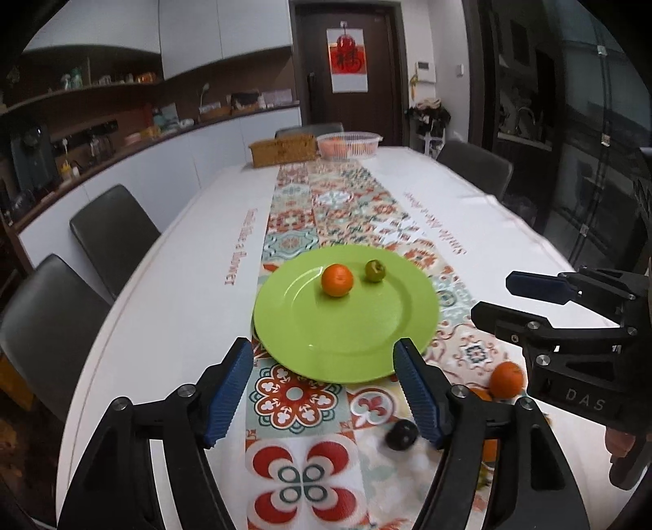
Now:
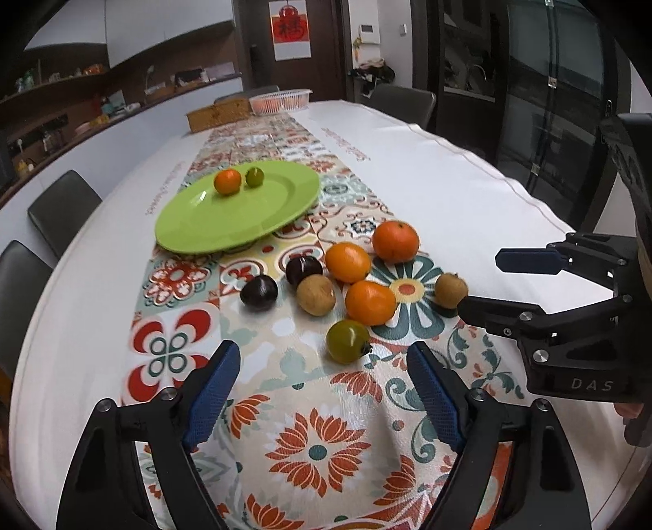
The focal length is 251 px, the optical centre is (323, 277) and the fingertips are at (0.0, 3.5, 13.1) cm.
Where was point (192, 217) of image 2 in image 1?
[299, 319]
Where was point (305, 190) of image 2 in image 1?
[424, 309]
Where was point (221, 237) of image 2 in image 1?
[343, 362]
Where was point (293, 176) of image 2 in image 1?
[406, 281]
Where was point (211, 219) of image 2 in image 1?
[325, 330]
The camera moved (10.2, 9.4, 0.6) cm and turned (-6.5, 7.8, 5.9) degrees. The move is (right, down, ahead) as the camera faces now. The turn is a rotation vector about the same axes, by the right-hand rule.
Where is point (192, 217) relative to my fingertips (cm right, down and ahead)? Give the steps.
Match in image 1: (299, 319)
Lens distortion: too large to triangulate
Depth ≈ 28.9 cm
Right of the camera ≈ -17.0 cm
Down from the camera ≈ -7.7 cm
Offset = (right, down, depth) − fingertips = (-17.0, -7.7, 28.9) − (0.0, 3.5, 13.1) = (-17.0, -11.2, 15.8) cm
Between the fingers? no
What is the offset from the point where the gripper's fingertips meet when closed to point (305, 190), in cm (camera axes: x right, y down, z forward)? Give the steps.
Match in image 1: (424, 309)
Lens distortion: too large to triangulate
Depth ≈ 28.4 cm
Right of the camera ≈ -2.2 cm
Down from the camera ≈ -10.2 cm
Offset = (right, down, depth) − fingertips = (-2.2, -10.2, 28.4) − (0.0, 3.5, 13.1) = (-2.2, -13.7, 15.3) cm
Between the fingers? no
